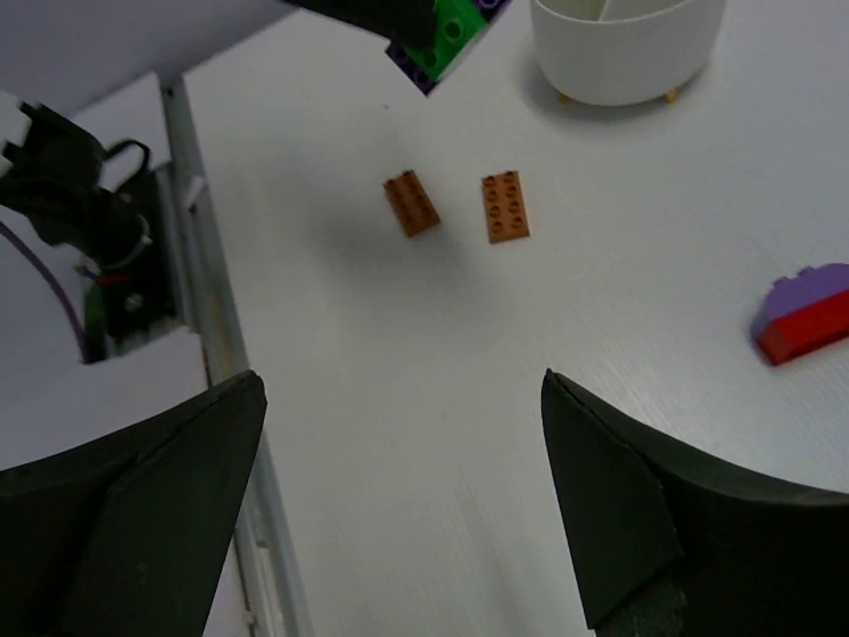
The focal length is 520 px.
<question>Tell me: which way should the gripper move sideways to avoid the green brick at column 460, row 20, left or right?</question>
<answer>Left.</answer>
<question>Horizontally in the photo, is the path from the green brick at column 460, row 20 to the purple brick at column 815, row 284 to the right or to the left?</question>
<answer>Right.</answer>
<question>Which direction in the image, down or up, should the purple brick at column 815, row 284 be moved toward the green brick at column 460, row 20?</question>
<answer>Up.</answer>
